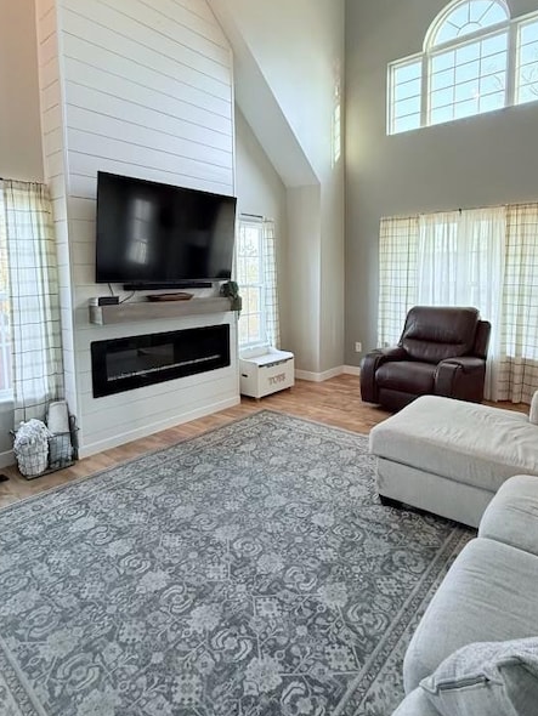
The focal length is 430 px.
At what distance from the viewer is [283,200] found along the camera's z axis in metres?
5.52

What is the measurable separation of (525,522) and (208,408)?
3.13m

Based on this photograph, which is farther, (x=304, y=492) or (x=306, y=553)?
(x=304, y=492)

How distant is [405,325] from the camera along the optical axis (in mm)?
4820

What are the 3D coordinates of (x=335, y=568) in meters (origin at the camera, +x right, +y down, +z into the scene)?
(0.32, 0.99, 2.19)

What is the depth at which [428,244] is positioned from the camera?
5018mm

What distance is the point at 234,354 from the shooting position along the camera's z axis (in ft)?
15.3

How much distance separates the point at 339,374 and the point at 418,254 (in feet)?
6.25

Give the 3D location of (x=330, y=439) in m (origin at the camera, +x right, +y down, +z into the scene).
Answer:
(0.51, 0.65, 3.69)

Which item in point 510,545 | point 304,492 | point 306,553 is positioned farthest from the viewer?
point 304,492

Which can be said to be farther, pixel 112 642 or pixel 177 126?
pixel 177 126

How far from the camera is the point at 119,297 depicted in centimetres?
350

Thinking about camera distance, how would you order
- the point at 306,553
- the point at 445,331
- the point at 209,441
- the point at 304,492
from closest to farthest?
the point at 306,553
the point at 304,492
the point at 209,441
the point at 445,331

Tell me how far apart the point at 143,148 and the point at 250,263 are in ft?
6.72

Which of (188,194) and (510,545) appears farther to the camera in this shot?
(188,194)

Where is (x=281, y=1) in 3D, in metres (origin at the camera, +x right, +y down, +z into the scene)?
(0.13, -3.86, 4.30)

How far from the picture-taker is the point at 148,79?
3.45 metres

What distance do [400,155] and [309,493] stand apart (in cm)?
424

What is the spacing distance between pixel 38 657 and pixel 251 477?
5.13ft

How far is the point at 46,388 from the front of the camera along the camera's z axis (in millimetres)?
3387

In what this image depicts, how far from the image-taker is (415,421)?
2687mm

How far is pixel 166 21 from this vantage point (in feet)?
11.6

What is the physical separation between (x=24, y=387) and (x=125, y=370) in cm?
75
